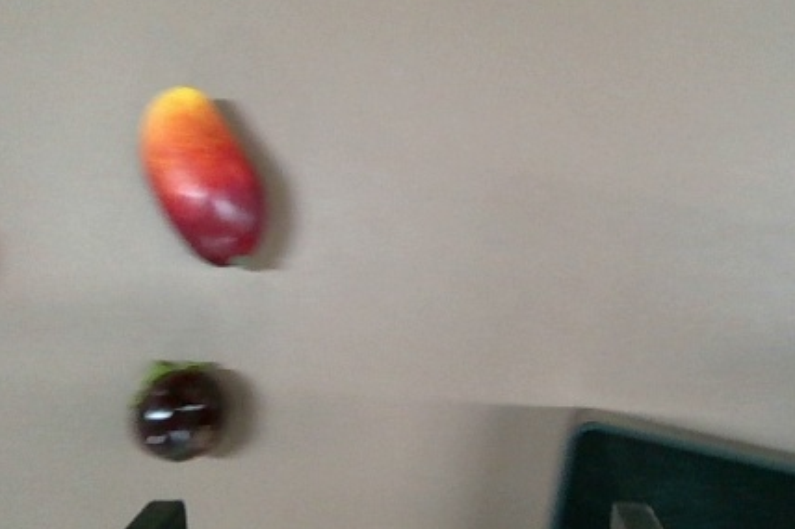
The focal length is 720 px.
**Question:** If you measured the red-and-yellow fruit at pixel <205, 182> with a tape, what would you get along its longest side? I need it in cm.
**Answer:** 11.9 cm

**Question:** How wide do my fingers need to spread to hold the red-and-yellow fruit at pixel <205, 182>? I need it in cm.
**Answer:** 6.0 cm

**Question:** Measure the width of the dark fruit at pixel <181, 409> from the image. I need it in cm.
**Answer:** 5.6 cm

